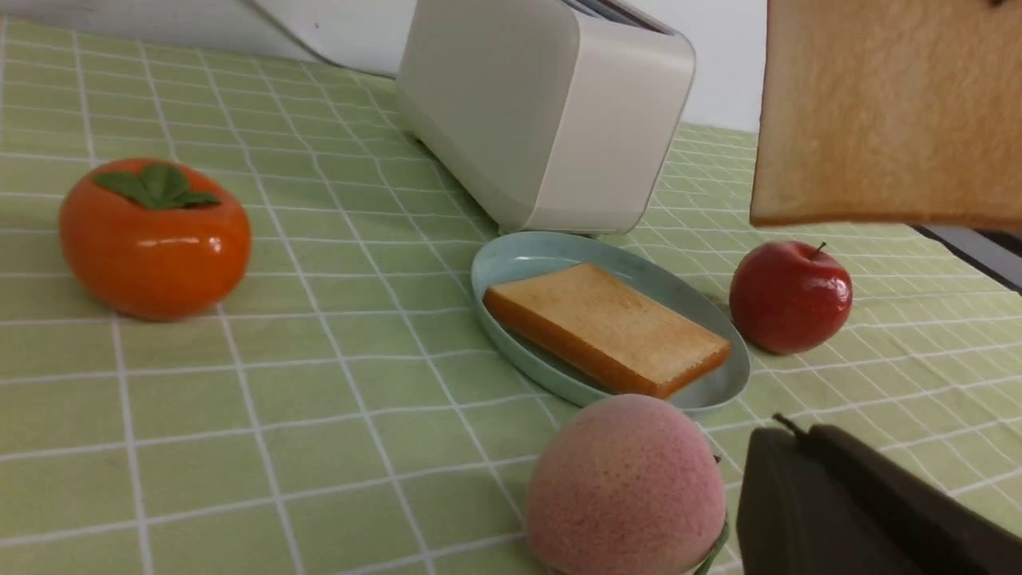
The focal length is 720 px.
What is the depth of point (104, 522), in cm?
25.4
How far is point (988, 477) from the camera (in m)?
0.495
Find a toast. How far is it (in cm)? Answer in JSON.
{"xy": [636, 346], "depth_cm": 41.1}
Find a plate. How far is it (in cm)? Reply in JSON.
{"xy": [527, 254], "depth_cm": 51.1}
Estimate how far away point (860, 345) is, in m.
0.609
